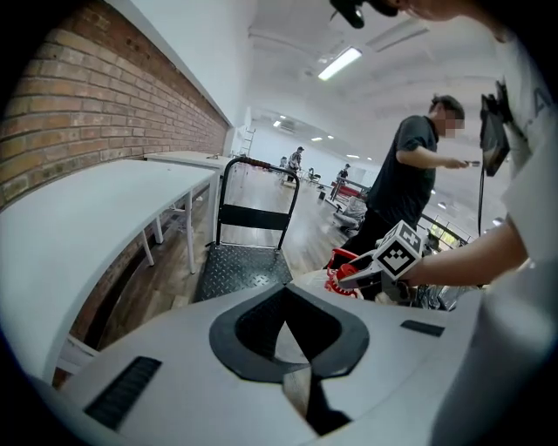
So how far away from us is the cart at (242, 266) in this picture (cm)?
Around 86.2 cm.
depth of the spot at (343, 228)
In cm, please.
Roughly 250.3 cm from the viewpoint.
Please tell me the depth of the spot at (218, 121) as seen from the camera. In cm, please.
Roughly 191.7 cm from the viewpoint.
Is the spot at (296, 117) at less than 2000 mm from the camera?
Nope
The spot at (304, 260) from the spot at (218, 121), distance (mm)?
About 2696 mm.
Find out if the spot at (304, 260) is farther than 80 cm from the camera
Yep
